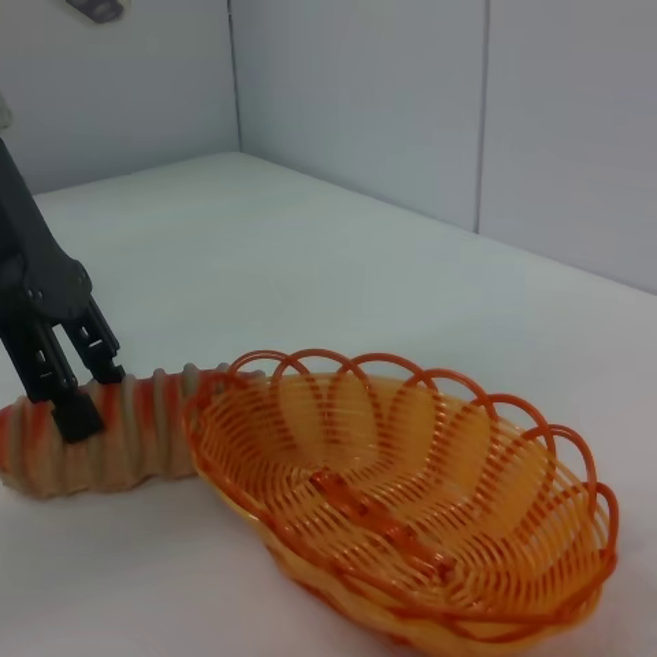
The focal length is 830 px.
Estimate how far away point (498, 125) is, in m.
0.63
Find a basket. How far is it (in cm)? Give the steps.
Pixel: (435, 520)
Endpoints: (193, 397), (602, 586)
Span in the image = sqrt((602 - 193)^2 + (586 - 397)^2) = 451 px
Actual span ≈ 19.5 cm
Depth = focal length * actual span / span in the image = 830 * 19.5 / 451 = 35.9 cm
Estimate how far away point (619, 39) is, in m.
0.52
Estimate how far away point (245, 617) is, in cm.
33.7
